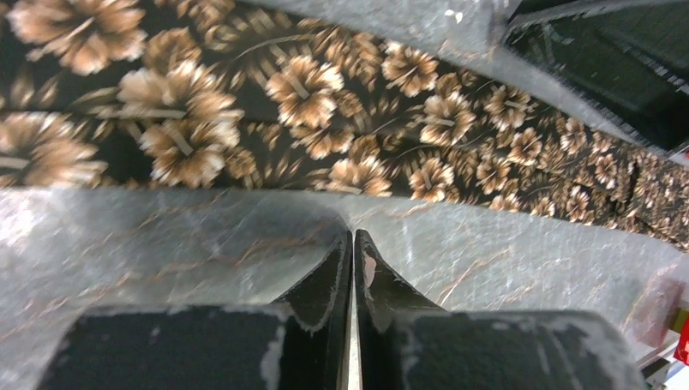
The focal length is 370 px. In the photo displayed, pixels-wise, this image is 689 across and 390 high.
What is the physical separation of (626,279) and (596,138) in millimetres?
187

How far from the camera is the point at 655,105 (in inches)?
5.34

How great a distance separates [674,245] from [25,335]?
1.692 ft

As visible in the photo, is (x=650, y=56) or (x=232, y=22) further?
(x=650, y=56)

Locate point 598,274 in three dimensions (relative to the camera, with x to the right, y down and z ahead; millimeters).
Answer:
(210, 66, 296)

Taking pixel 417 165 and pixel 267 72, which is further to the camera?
pixel 417 165

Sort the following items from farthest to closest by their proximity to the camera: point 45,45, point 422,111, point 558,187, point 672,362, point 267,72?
point 672,362 → point 558,187 → point 422,111 → point 267,72 → point 45,45

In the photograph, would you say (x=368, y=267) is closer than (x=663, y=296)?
Yes

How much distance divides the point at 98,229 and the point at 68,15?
0.055 m

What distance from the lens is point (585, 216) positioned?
246 mm

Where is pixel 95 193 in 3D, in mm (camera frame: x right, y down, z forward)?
(-69, 0, 104)

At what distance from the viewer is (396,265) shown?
0.563ft

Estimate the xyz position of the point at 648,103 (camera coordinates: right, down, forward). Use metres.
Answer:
(0.117, -0.035, 0.137)

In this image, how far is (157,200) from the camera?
0.113 m

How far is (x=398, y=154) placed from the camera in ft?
0.480

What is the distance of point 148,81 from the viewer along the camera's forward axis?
0.311 feet

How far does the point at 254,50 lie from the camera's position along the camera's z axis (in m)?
0.107

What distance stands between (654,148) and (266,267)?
0.154 meters

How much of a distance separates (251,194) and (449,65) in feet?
0.304

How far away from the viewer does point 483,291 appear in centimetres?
21.4

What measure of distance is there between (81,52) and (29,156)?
28 millimetres

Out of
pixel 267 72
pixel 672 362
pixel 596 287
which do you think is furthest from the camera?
pixel 672 362

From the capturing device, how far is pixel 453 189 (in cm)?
16.8
